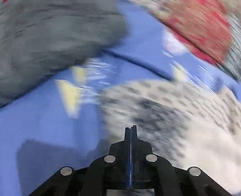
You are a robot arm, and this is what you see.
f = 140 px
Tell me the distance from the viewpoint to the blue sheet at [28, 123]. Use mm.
169 millimeters
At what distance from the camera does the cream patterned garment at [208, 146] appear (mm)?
182 millimeters
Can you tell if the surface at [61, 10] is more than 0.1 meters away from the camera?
yes
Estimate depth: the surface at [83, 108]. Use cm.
19.8 centimeters
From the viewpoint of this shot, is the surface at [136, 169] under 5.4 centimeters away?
no
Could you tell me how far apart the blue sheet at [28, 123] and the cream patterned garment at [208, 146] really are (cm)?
28.0 centimeters
